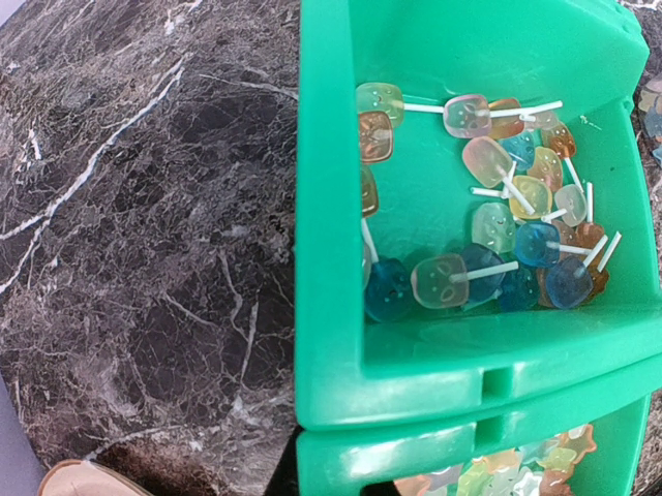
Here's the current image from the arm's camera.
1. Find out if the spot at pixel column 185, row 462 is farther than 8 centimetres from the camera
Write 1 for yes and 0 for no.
1
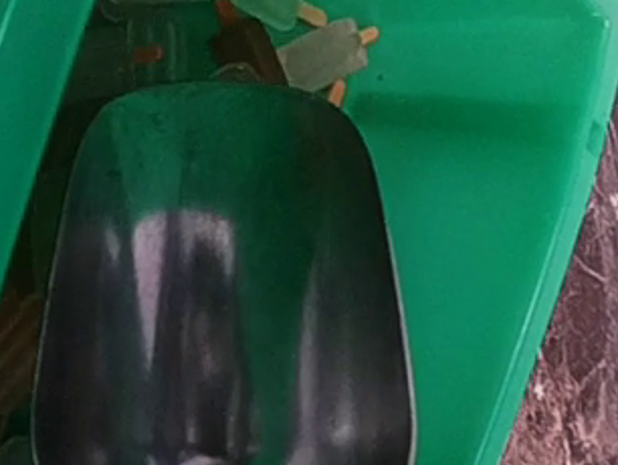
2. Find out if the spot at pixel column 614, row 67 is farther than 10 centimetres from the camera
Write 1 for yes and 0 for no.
1
